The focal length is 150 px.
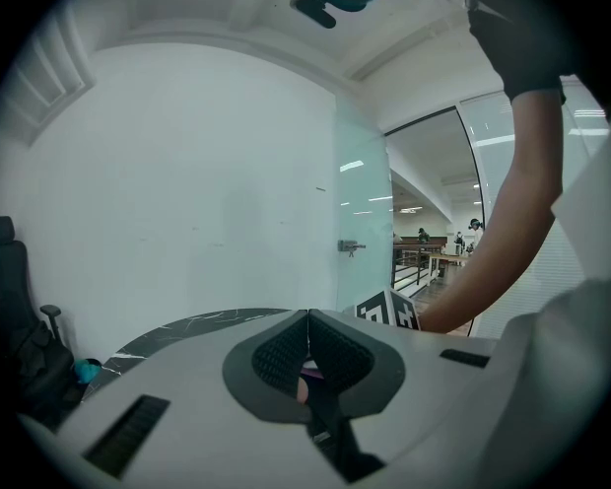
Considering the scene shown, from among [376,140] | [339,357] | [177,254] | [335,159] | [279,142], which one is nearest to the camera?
[339,357]

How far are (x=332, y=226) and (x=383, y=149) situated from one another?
1.145 meters

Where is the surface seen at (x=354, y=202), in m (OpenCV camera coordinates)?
(0.398, -0.341, 1.152)

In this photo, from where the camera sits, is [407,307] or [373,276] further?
[373,276]

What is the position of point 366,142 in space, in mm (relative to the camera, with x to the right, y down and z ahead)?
(584, -981, 1199)

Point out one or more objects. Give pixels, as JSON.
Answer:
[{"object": "glass partition", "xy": [363, 237]}]

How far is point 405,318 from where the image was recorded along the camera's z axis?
15.1cm

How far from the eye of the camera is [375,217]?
1.284m

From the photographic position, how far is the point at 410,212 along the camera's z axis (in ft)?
13.098

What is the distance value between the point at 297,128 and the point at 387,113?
1.354 meters

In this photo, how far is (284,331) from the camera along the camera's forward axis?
80 mm

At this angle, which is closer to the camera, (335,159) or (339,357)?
(339,357)

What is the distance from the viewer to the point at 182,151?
56.9 centimetres

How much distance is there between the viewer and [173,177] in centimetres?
57.0

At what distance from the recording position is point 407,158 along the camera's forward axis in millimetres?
1981

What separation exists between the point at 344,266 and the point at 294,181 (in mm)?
717

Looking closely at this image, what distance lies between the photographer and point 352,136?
1.112 m

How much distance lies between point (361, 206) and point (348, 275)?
0.585 metres
